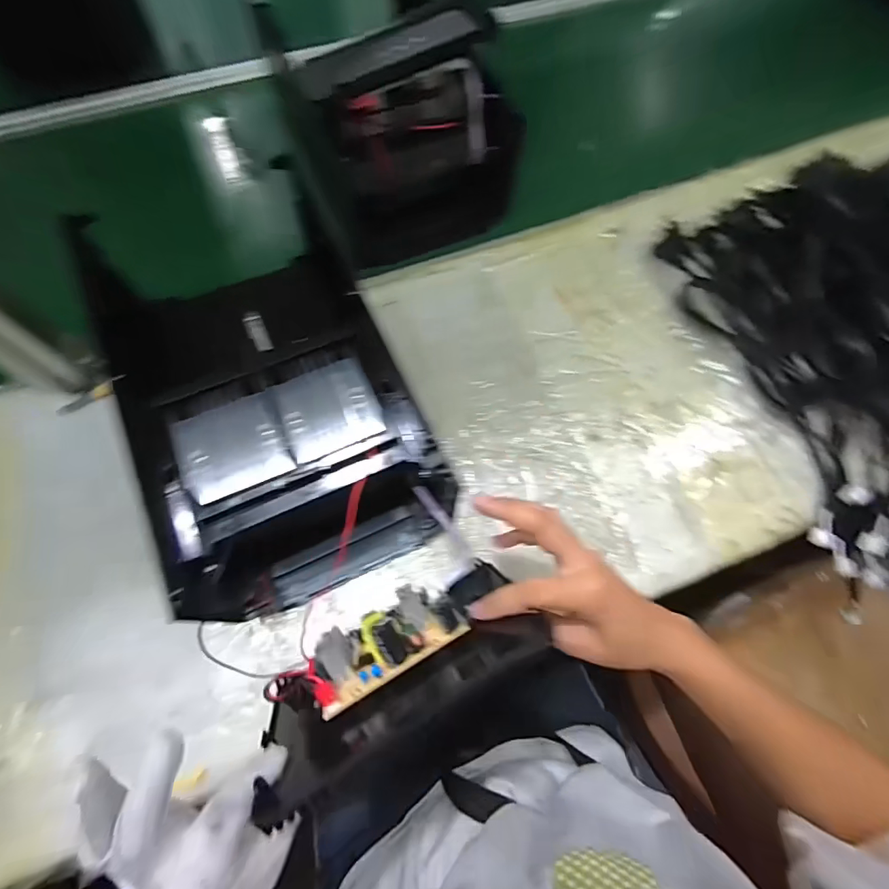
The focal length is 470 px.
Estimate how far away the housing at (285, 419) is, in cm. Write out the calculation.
Edge pixels: (85, 215), (202, 621)
Actual span ≈ 36.8 cm
Span in pixels = √((202 - 85)² + (621 - 215)²) = 423 px
Distance = focal length · actual span / span in pixels = 470 · 36.8 / 423 = 40.9 cm
